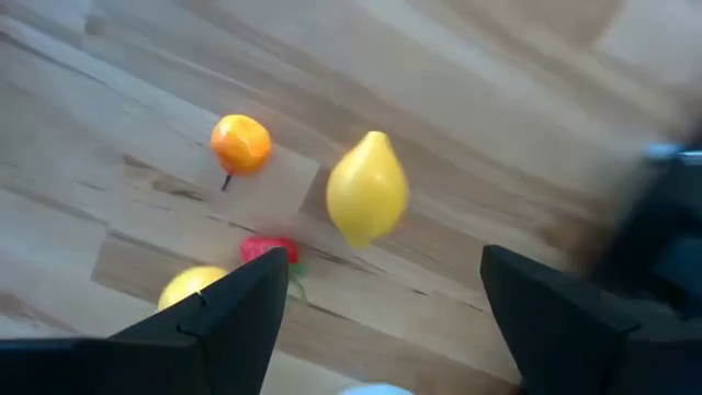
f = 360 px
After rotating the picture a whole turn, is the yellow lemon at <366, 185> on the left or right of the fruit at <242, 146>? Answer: right
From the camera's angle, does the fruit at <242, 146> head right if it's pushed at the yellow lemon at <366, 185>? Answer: yes
